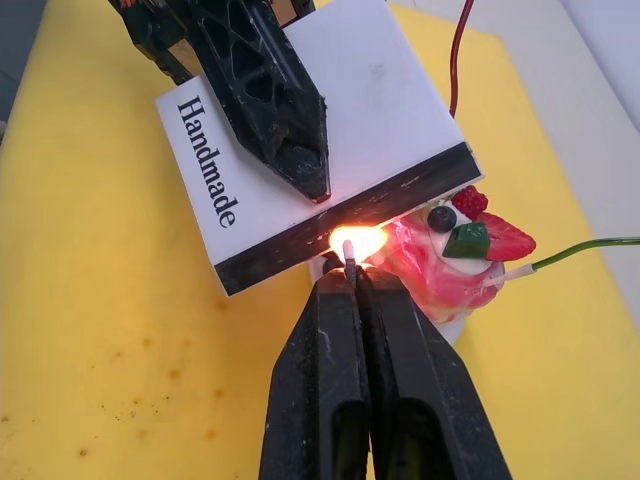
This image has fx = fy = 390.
Would the spot at (241, 94) be farther from the viewpoint than the cake seen at (445, 262)?

no

the depth at the spot at (347, 43)?

0.127 metres

How much distance separates the camera from the match seen at (349, 270)?

0.099 metres

How far from the cake seen at (445, 262) is the match seen at (349, 270)?

0.115 metres

From this vantage point, how far off is the spot at (564, 176)?

0.448 metres

What's the camera's distance to the spot at (174, 26)?

0.133 metres

Range to the spot at (83, 430)?

0.164 metres

Is the spot at (364, 114) less than 0.29 metres out from the lens?

yes

